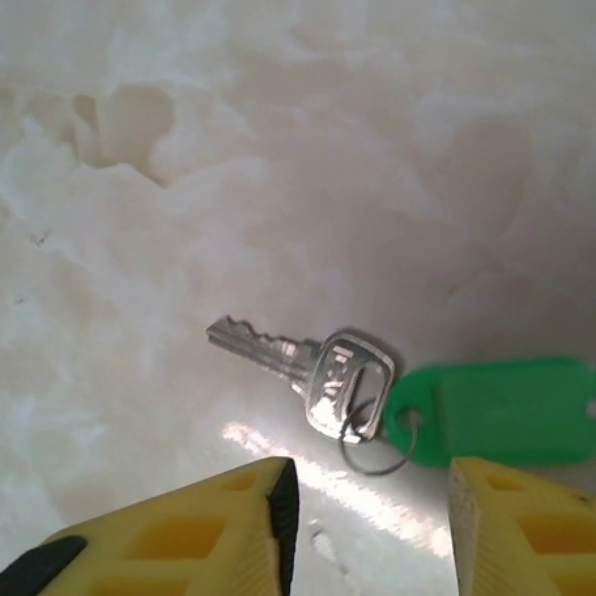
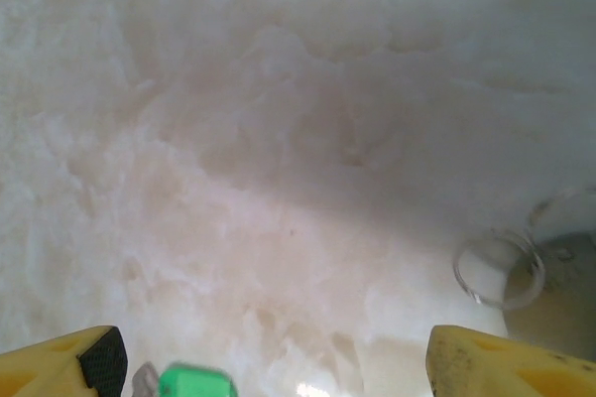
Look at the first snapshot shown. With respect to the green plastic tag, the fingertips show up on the left side of the frame.
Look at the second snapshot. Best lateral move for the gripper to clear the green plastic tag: right.
